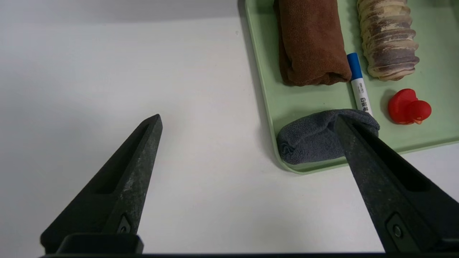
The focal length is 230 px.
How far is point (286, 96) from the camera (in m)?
0.310
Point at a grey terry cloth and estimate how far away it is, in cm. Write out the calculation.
Location: (308, 142)
Edges: (323, 111), (333, 158)
Span in the image = √((333 − 323)² + (158 − 111)²) = 48 px
Actual span ≈ 5.5 cm
Depth = focal length × actual span ÷ span in the image = 230 × 5.5 ÷ 48 = 26.4 cm
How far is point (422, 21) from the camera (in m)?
0.377
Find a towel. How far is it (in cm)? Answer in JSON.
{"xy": [313, 61], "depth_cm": 26.7}
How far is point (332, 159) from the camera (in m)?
0.302
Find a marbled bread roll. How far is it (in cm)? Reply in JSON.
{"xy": [389, 46], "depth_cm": 31.0}
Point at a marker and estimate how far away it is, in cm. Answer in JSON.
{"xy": [360, 95], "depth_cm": 31.6}
